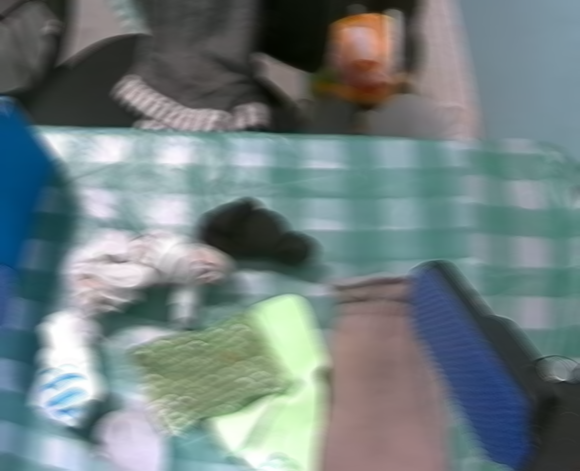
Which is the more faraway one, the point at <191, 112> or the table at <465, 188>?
the point at <191, 112>
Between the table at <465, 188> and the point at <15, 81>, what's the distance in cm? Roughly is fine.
129 centimetres
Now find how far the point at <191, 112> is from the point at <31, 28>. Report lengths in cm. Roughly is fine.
91 centimetres
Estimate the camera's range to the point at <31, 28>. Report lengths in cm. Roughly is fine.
121 centimetres
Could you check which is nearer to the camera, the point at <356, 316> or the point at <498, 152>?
the point at <356, 316>
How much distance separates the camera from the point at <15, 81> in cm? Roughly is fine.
119 centimetres
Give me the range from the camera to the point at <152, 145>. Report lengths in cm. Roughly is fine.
46 centimetres
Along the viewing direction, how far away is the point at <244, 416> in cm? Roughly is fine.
37 centimetres
